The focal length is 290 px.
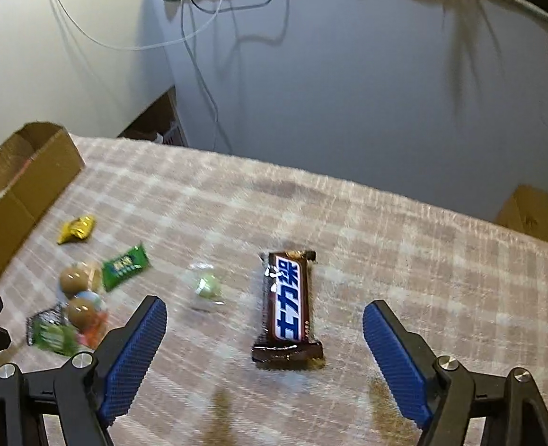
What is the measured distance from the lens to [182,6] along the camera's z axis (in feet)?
1.72

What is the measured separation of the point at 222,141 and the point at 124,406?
835mm

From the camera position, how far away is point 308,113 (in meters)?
0.67

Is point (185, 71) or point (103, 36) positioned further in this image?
point (185, 71)

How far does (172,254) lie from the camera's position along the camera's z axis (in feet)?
0.72

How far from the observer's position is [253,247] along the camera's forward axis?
0.22 metres

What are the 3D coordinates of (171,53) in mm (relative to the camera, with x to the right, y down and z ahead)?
(-267, -450, 645)

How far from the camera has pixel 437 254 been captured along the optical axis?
20.0 centimetres

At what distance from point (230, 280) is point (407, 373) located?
150 millimetres

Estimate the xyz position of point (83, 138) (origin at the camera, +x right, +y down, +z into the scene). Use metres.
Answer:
(-0.283, -0.127, 0.355)

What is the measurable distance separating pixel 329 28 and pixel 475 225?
485 millimetres

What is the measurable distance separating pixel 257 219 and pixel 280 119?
1.787 feet

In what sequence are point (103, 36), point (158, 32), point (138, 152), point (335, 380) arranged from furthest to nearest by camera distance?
point (158, 32) > point (103, 36) > point (138, 152) > point (335, 380)

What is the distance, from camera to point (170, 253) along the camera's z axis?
0.22m

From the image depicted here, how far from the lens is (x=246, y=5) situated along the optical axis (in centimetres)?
49.5

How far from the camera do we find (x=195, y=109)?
2.557 ft

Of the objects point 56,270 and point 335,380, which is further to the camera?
point 56,270

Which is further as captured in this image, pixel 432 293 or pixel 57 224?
pixel 57 224

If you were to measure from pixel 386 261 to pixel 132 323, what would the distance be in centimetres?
17.4

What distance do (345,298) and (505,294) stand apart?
13.5 centimetres

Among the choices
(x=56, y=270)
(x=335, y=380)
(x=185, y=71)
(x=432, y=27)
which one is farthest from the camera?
(x=185, y=71)

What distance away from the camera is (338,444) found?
0.425 feet

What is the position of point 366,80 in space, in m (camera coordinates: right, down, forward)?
(0.201, -0.303, 0.549)
